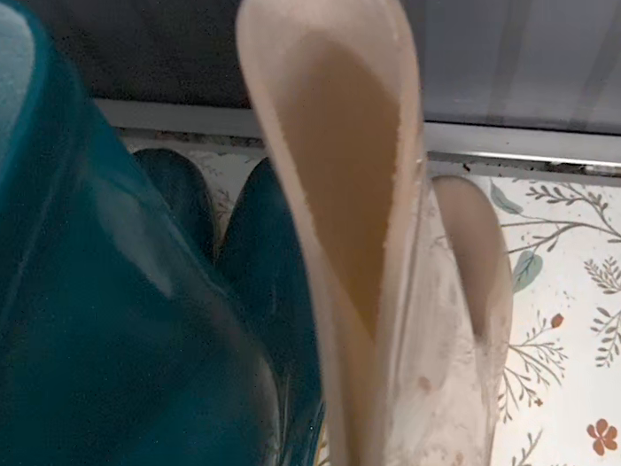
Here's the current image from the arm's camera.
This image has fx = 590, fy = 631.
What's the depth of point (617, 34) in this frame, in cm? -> 31.2 cm
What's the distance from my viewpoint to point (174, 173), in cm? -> 36.1 cm
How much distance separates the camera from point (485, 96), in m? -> 0.385 m
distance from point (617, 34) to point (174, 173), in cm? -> 26.3 cm
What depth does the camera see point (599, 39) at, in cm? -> 31.9 cm
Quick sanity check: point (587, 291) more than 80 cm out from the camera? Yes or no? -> No
